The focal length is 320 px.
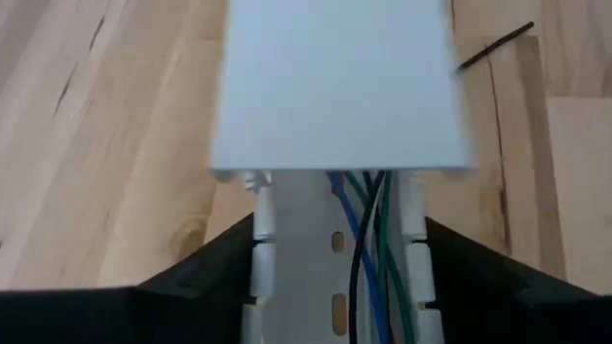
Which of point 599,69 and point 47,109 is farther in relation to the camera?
point 47,109

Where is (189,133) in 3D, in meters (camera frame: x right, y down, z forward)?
(-0.058, -0.019, 0.159)

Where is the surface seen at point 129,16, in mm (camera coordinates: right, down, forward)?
(-111, -98, 199)

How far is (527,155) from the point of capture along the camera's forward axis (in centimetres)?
12.6

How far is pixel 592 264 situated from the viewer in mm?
109

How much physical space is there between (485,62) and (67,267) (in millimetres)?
215

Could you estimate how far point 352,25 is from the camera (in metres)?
0.094

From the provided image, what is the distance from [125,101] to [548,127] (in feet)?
0.676

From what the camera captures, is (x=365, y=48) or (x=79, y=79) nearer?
(x=365, y=48)

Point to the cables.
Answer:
(365, 253)

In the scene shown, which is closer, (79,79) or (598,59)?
(598,59)

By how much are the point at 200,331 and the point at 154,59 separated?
0.167 metres

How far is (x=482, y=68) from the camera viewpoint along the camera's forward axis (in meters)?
0.143

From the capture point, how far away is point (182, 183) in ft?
0.491

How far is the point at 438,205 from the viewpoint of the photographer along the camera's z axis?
12.6 centimetres

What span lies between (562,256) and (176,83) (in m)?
0.191

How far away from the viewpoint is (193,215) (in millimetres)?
143

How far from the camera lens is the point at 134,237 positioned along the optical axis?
0.144 m
